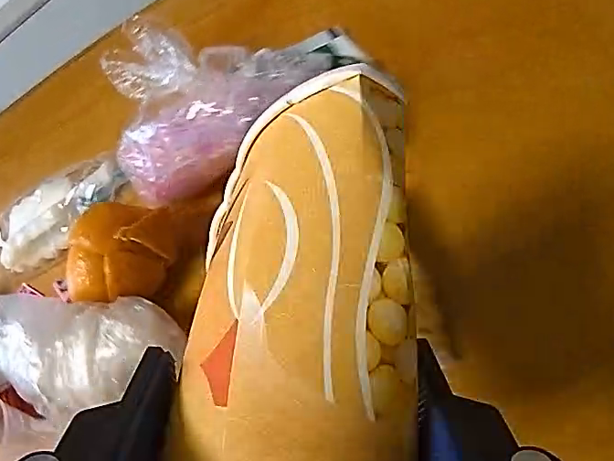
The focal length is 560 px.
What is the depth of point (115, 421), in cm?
8.7
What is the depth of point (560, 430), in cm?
17.2
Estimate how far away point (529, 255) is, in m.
0.21
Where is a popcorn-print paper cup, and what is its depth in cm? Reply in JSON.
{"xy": [306, 298], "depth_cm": 9.3}
